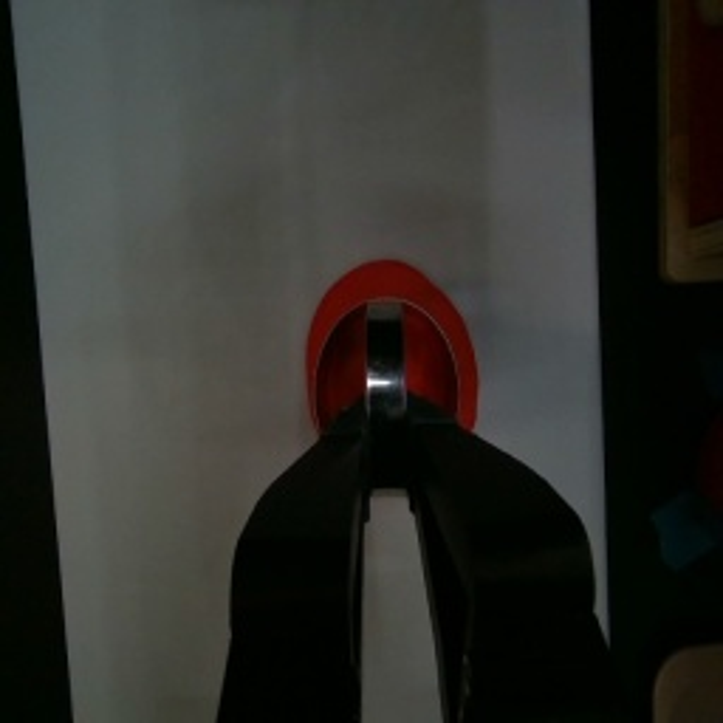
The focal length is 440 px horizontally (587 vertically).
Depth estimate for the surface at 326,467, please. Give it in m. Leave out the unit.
0.095
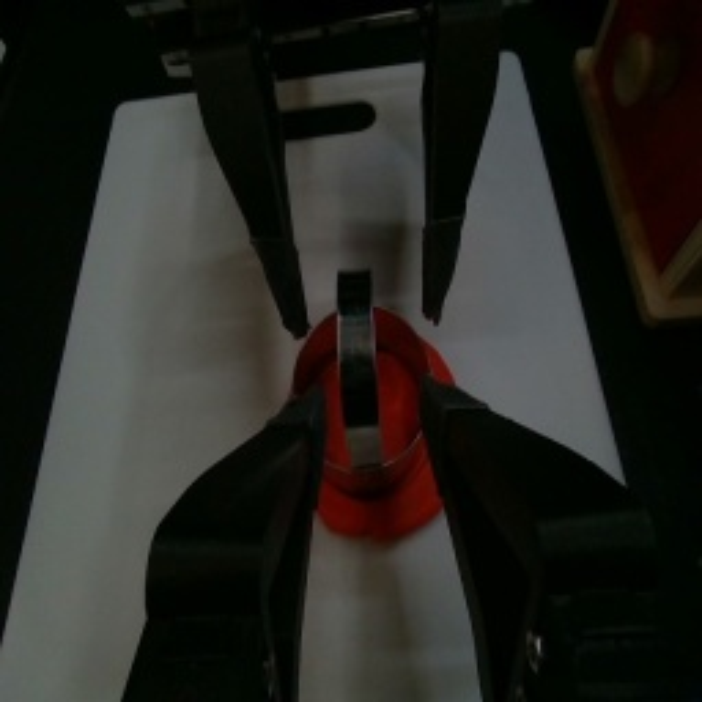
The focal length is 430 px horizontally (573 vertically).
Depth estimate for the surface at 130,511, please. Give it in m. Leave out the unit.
0.201
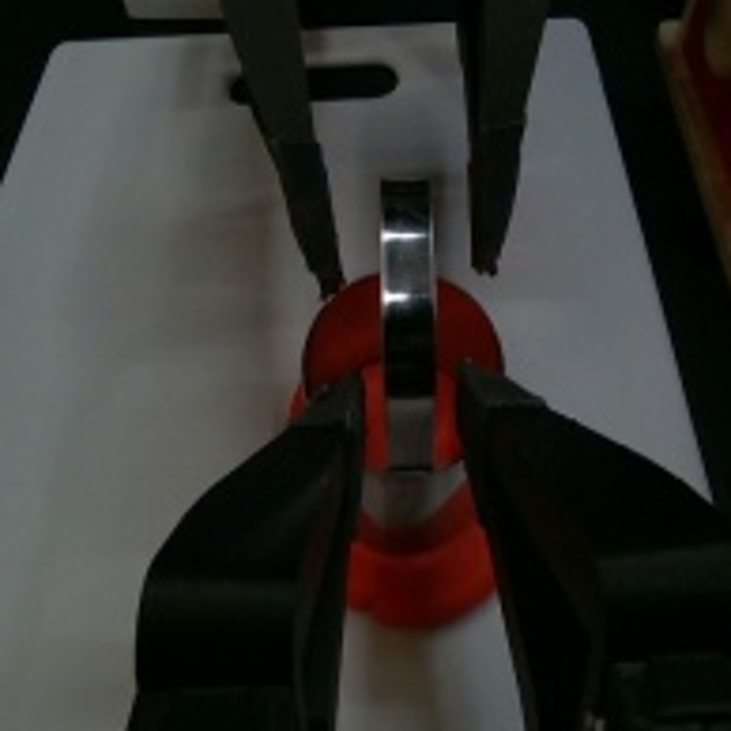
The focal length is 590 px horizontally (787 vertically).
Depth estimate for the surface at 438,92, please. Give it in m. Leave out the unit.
0.282
